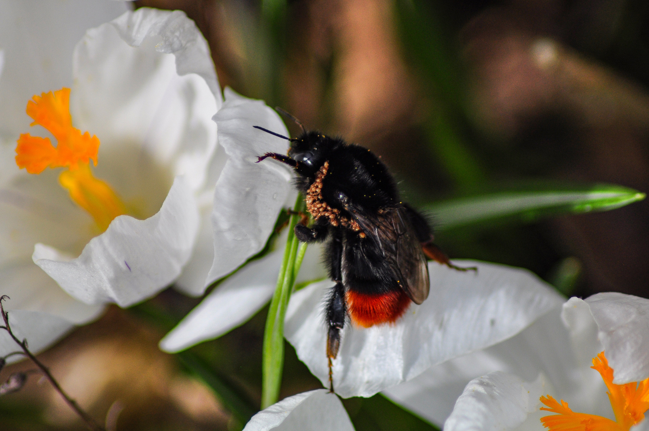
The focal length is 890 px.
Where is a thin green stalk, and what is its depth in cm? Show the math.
Location: (279, 313)
Opposite edges: (263, 407), (300, 194)
Span in the image = √((300 - 263)² + (407 - 194)²) = 216 px
True span ≈ 1.9 cm
Distance = focal length · true span / span in the image = 890 · 1.9 / 216 = 7.8 cm
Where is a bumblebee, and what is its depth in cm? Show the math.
Location: (359, 232)
Opposite edges: (285, 113), (396, 319)
Span in the image = √((396 - 285)² + (319 - 113)²) = 234 px
True span ≈ 2.1 cm
Distance = focal length · true span / span in the image = 890 · 2.1 / 234 = 8.0 cm
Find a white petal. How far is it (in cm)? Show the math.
Location: (420, 327)
Opposite edges: (298, 356), (555, 292)
Span in the image = √((555 - 298)² + (356 - 292)²) = 265 px
True span ≈ 2.4 cm
Distance = focal length · true span / span in the image = 890 · 2.4 / 265 = 8.1 cm
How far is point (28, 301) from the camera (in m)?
0.09
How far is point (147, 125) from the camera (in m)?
0.09
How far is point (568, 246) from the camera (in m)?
0.11
